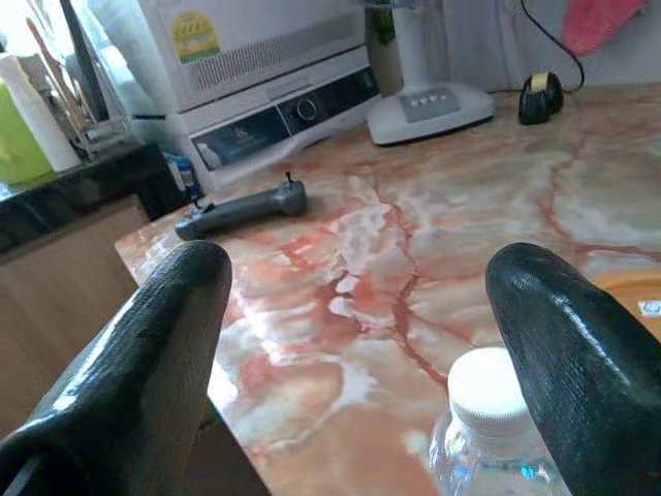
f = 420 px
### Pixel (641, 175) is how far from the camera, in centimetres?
roughly 40.9 cm

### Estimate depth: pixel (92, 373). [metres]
roughly 0.058 m

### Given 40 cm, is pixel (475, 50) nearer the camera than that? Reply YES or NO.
NO

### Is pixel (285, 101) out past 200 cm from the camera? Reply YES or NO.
NO

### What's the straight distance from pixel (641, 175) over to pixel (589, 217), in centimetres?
roughly 9.8 cm

